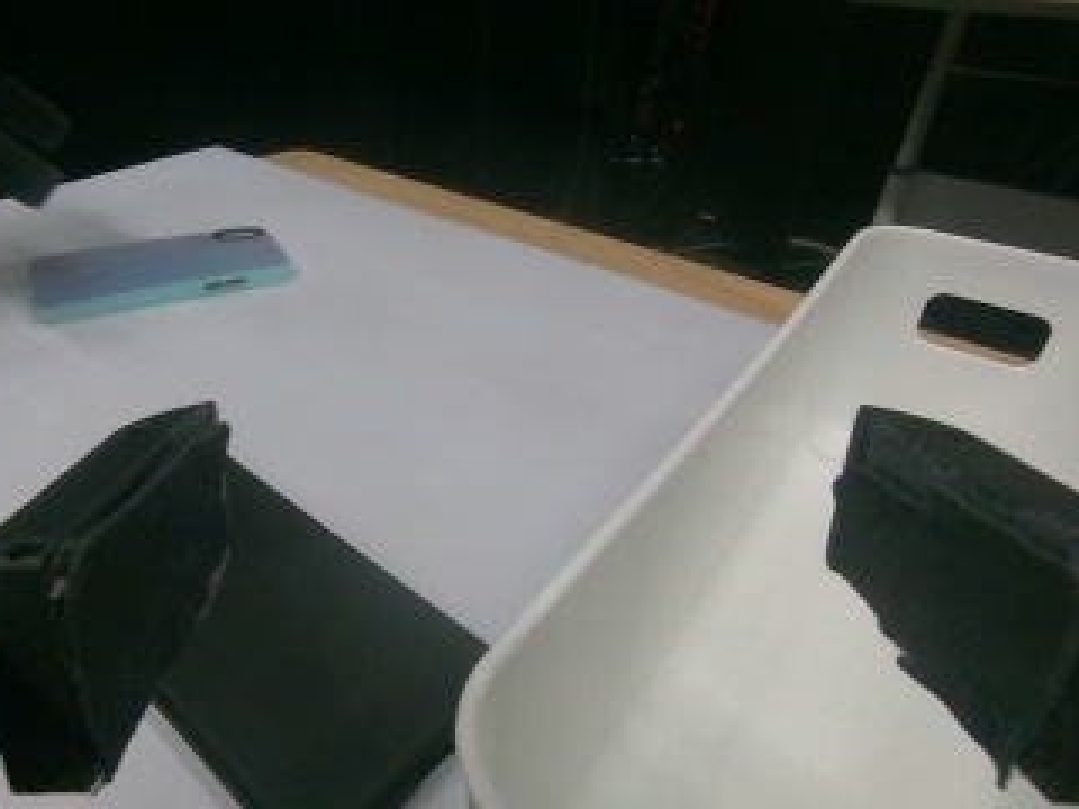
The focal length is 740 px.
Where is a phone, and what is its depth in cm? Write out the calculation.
Location: (163, 271)
Edge pixels: (30, 292), (280, 252)
Span in pixels = √((280 − 30)² + (292 − 252)²) = 253 px
True span ≈ 14.3 cm
Distance = focal length × true span / span in pixels = 740 × 14.3 / 253 = 41.8 cm
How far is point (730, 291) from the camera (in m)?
0.486
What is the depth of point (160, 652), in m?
0.076
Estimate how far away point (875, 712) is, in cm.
21.0
